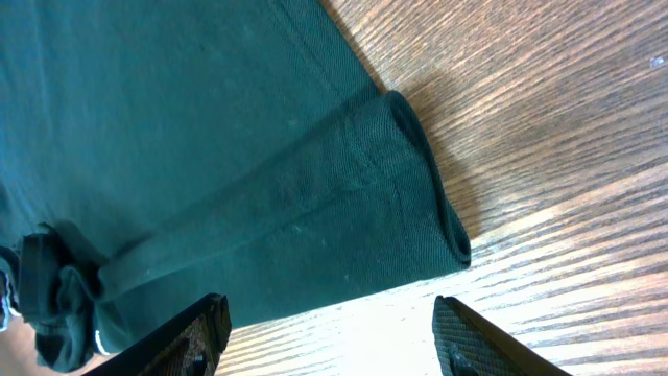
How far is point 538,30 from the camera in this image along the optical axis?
0.101 m

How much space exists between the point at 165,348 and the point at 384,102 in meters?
0.104

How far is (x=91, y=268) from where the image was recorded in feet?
1.113

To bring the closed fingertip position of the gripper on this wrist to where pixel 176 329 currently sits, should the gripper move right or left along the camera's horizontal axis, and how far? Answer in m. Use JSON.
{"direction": "left", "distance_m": 0.032}

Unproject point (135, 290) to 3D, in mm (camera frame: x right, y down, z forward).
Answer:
(-174, 93, 299)

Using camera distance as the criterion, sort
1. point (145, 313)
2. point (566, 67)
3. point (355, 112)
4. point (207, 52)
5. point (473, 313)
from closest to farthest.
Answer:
1. point (473, 313)
2. point (566, 67)
3. point (355, 112)
4. point (207, 52)
5. point (145, 313)

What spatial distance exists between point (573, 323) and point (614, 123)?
0.233ft

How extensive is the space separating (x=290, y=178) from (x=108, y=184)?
0.632 feet

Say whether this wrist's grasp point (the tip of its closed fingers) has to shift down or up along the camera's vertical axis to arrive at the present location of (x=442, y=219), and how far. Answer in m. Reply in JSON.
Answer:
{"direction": "up", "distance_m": 0.022}

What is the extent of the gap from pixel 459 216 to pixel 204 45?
14.9 centimetres

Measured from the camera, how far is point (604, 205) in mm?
105

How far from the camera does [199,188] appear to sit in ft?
0.681

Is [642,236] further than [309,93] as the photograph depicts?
No

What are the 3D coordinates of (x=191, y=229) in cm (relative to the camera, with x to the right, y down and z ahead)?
(-9.2, 2.8, 22.2)

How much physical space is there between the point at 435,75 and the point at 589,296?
0.304 feet

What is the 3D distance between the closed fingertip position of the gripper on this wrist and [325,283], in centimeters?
8.1

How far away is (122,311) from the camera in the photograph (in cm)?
33.1

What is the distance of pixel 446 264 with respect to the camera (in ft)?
0.438

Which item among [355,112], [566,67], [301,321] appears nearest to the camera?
[566,67]

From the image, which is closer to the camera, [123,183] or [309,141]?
[309,141]

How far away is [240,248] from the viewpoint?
202mm

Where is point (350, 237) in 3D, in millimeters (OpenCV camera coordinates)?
(9, 23, 155)

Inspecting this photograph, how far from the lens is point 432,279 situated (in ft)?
0.473

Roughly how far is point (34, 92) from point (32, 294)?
19.4cm

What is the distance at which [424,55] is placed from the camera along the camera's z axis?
120 millimetres

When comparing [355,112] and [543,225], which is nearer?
[543,225]

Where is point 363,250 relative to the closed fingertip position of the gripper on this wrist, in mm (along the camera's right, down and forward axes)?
(15, -6, 57)
